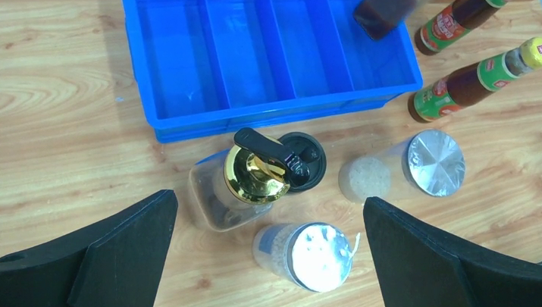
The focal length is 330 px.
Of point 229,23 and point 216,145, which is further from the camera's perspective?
point 229,23

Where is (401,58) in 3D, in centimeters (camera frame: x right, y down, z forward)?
(17.7, -12.8, 44.5)

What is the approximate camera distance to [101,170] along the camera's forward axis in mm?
380

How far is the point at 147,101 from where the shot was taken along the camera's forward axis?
12.87 inches

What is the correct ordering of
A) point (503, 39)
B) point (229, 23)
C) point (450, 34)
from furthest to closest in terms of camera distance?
1. point (503, 39)
2. point (450, 34)
3. point (229, 23)

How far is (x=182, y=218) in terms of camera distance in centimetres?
39.4

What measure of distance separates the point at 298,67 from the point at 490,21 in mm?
417

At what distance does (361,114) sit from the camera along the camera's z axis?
19.45 inches

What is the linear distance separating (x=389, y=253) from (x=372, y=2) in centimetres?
41.0

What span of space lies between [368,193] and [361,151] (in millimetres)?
89

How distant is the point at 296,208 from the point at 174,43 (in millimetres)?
272

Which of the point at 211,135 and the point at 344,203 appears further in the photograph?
the point at 344,203

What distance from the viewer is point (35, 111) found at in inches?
14.70

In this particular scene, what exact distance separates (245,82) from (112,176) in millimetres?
208

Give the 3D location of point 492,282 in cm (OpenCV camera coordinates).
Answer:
(4.2, 2.5, 6.1)

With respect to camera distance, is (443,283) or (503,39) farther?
(503,39)

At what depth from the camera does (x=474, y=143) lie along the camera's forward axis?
543 millimetres

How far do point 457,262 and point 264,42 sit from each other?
0.432 meters

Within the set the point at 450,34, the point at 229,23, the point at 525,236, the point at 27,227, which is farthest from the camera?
the point at 525,236

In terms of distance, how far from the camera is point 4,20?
384 millimetres

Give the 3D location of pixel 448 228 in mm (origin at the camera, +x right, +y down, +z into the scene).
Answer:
(270, 115, 495)

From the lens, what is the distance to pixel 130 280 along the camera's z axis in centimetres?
10.1

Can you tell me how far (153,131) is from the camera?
405mm
